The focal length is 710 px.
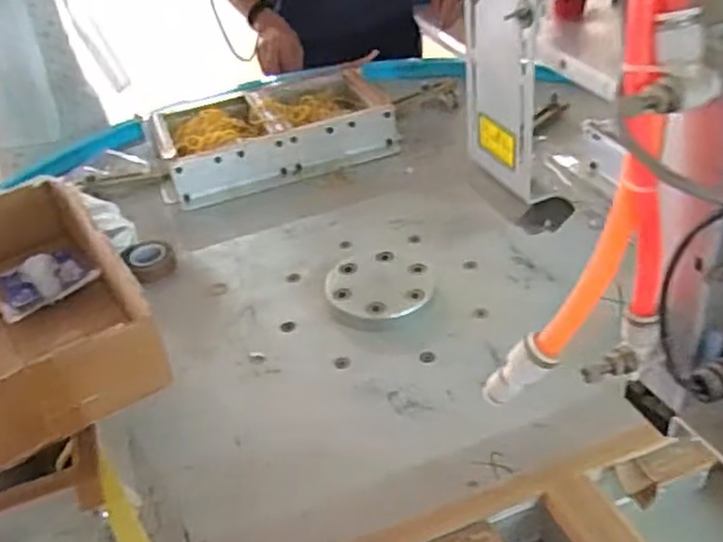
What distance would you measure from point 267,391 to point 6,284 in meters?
0.301

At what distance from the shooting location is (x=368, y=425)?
0.639 m

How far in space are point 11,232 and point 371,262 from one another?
0.428 metres

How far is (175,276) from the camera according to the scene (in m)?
0.857

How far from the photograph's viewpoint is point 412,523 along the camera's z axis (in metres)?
0.486

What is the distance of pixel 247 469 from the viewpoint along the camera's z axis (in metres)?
0.616

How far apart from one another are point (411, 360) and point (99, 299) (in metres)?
0.323

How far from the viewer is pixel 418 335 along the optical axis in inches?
28.77

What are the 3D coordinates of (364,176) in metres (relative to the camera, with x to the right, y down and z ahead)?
(0.004, -0.137, 1.026)

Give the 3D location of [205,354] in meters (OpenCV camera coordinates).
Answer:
(-0.164, 0.088, 0.743)

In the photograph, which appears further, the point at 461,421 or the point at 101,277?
the point at 101,277

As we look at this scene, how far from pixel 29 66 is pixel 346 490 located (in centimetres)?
129.0

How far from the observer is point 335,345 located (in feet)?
2.418

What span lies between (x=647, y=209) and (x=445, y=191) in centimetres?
70.1

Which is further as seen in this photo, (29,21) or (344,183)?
(29,21)

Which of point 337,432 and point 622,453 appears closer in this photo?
point 622,453

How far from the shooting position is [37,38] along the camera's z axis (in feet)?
4.848

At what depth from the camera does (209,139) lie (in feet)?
3.334

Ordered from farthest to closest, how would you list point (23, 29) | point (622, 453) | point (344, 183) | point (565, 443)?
point (23, 29)
point (344, 183)
point (565, 443)
point (622, 453)

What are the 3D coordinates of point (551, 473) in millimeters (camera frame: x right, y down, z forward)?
(136, 145, 516)

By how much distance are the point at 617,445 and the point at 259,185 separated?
0.654m

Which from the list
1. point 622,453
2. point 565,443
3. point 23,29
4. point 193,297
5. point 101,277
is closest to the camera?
point 622,453

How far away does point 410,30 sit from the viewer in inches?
69.18
